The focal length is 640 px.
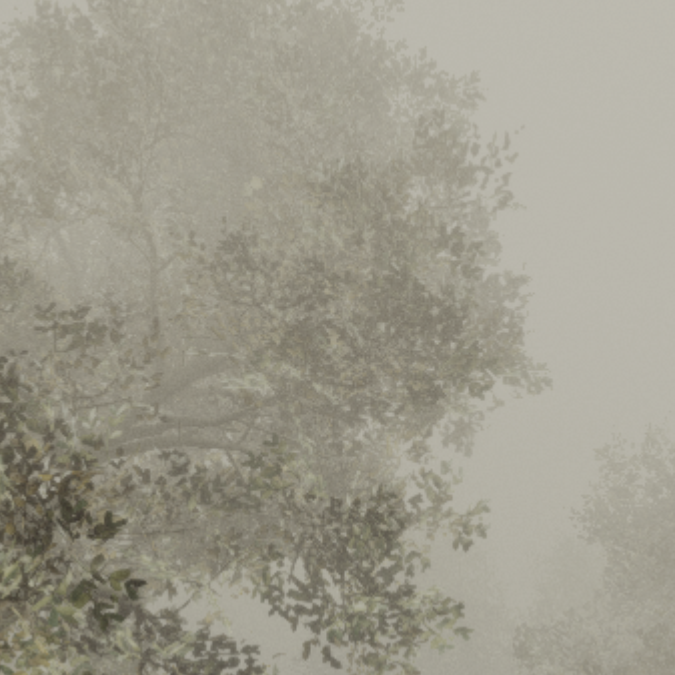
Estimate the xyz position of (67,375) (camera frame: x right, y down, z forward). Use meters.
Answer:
(-3.71, 0.58, 9.55)

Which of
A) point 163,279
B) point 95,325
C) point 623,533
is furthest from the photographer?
point 623,533

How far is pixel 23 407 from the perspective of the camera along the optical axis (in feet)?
22.8

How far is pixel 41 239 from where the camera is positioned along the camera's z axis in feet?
64.4

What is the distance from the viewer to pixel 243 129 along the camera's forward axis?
519 inches

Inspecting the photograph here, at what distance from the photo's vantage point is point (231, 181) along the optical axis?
14.1 metres

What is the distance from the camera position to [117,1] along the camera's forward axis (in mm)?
10763

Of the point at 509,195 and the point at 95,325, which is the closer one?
the point at 95,325

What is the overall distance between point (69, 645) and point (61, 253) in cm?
1194

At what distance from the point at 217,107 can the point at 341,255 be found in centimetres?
474

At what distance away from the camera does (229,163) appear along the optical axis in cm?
1458

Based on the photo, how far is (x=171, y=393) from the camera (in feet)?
40.1

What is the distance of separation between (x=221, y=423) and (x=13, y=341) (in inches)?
189

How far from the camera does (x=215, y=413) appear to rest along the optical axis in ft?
53.8

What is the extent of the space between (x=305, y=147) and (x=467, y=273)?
163 inches

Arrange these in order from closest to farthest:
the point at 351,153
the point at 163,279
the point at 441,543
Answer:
the point at 351,153
the point at 163,279
the point at 441,543

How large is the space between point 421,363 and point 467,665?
3175 cm

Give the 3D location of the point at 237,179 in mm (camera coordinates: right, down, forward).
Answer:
(-1908, -3120, 13623)

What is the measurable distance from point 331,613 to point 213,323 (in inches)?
256

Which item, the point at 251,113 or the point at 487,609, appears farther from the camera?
the point at 487,609

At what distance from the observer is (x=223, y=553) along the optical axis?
531 inches

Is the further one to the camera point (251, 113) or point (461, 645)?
point (461, 645)
